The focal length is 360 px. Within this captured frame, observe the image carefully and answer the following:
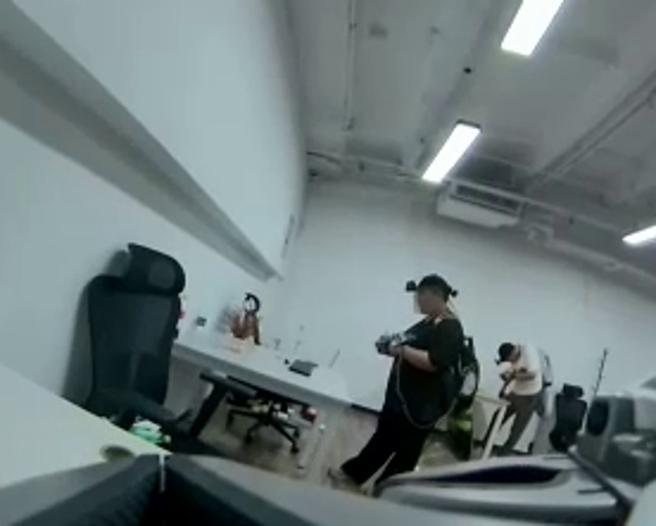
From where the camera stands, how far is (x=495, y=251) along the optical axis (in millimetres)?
4945

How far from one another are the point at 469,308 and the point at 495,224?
104.7 cm

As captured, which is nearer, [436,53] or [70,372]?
[70,372]

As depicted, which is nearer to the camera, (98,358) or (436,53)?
(98,358)

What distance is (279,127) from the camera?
8.589 ft

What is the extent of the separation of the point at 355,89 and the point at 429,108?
0.717m

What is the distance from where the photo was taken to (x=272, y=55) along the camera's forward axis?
2069mm

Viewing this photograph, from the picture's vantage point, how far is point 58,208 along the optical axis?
30.24 inches

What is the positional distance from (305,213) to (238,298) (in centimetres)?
208.1

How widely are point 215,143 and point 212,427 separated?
2035mm

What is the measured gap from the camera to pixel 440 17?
2416 millimetres

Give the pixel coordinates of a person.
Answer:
[419,374]

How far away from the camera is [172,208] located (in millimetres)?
1472

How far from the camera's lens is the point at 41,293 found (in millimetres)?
750

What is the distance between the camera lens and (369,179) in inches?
195.14

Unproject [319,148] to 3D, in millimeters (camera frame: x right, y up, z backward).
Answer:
(-51, 1340, -4313)

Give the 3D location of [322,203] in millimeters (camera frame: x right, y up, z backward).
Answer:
(-61, 779, -4882)
